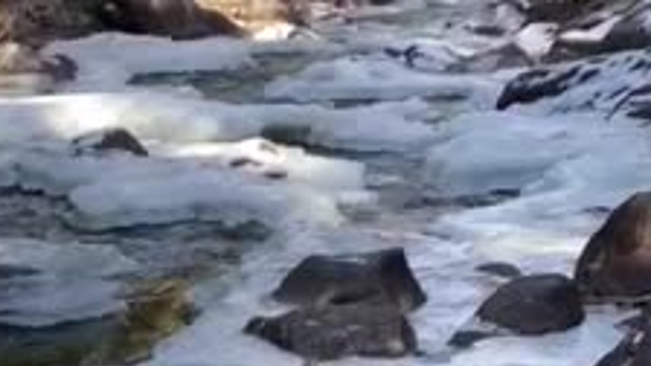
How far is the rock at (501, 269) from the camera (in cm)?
803.9
